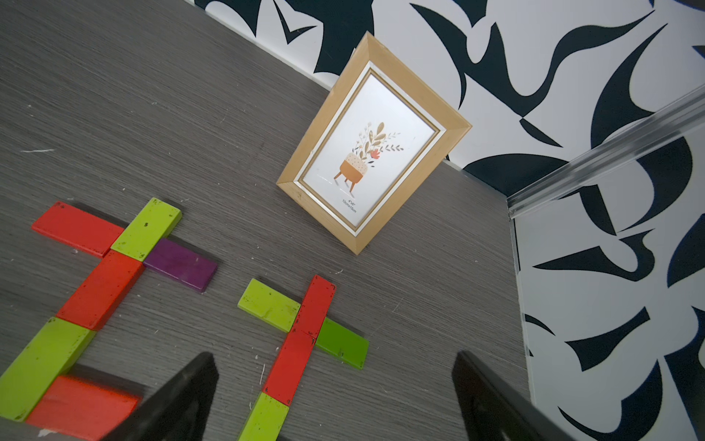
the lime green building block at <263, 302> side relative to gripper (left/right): left
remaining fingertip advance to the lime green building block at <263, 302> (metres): 0.13
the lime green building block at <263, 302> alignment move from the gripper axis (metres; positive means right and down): -0.08, 0.10
